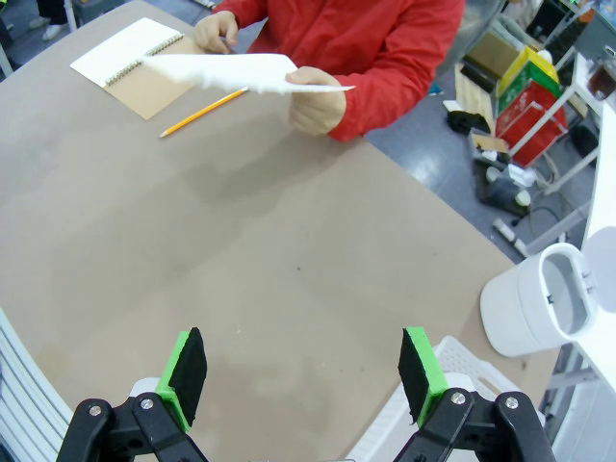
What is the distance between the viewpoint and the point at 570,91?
1.319 metres

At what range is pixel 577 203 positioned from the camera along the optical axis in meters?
1.984

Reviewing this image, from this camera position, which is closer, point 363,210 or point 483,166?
point 363,210

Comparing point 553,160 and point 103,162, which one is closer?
point 103,162

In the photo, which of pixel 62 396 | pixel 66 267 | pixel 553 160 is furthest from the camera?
pixel 553 160

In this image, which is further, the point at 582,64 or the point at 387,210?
the point at 582,64

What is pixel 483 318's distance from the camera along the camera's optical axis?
1.536 feet

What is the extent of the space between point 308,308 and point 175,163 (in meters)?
0.285

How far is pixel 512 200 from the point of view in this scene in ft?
5.766

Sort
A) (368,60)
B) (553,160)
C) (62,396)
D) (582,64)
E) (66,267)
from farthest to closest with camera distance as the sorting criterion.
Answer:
(553,160) → (582,64) → (368,60) → (66,267) → (62,396)

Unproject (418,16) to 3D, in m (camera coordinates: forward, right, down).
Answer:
(0.491, 0.188, -0.383)

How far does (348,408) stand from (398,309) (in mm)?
150

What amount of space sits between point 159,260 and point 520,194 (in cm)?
194.6

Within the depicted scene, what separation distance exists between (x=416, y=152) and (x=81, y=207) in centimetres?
168.5

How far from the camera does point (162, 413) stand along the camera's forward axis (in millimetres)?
84

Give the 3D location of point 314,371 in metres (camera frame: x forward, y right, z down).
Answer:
(0.408, 0.007, 0.159)

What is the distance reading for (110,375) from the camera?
1.164 ft

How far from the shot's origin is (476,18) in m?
1.429

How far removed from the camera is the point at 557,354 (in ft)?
1.565

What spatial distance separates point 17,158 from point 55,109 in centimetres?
11.6

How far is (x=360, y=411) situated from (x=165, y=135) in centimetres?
48.5

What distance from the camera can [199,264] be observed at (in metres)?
0.434

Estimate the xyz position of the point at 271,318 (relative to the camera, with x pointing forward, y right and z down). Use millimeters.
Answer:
(424, -45, 96)
